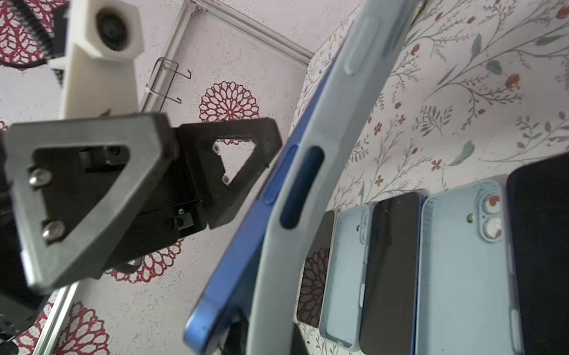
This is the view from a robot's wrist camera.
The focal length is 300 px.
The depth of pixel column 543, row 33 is 24.9 centimetres.
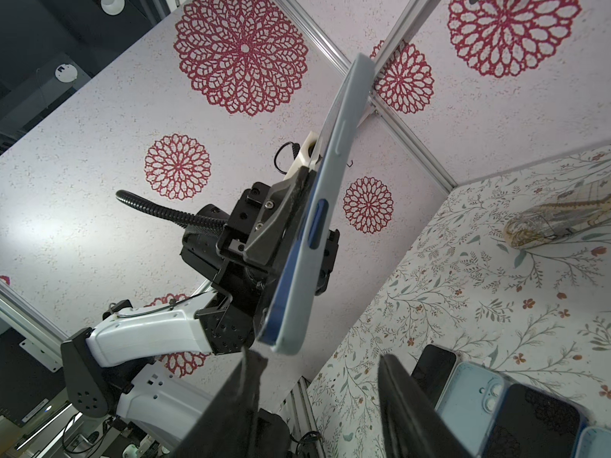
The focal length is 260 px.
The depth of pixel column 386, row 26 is 60.5 centimetres.
